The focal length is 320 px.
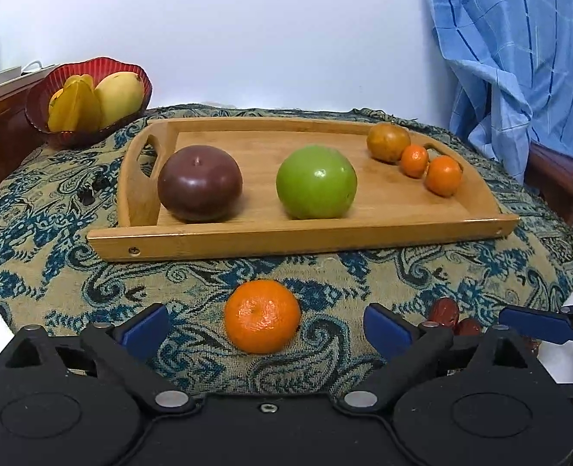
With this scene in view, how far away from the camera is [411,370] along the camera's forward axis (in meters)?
0.07

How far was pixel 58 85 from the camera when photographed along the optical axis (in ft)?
1.37

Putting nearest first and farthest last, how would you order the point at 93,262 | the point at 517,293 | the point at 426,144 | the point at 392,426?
the point at 392,426
the point at 93,262
the point at 517,293
the point at 426,144

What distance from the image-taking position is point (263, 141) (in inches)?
15.24

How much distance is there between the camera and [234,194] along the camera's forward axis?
0.24m

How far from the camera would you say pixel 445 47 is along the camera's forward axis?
0.61m

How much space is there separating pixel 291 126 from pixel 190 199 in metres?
0.25

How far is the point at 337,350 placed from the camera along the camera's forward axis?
0.587 feet

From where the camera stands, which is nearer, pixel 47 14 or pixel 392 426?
pixel 392 426

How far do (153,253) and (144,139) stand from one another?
0.497 feet

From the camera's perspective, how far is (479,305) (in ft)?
0.70

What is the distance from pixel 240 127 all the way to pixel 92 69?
0.34m

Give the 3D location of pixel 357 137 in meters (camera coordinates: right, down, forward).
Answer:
(0.103, -0.135, 0.439)

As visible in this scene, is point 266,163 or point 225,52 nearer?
point 266,163

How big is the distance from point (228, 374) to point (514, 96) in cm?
72.8

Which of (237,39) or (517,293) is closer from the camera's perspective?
(517,293)

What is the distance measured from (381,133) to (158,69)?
518 mm

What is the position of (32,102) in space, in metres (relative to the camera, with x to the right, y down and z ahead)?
(-0.404, -0.210, 0.365)

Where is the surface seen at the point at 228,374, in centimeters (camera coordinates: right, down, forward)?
(-3.0, 7.5, 15.7)

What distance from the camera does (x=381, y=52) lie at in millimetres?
674

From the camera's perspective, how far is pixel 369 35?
2.114 ft

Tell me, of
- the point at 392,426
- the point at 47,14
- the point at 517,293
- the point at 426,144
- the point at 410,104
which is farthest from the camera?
the point at 410,104

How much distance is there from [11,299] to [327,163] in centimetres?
25.1
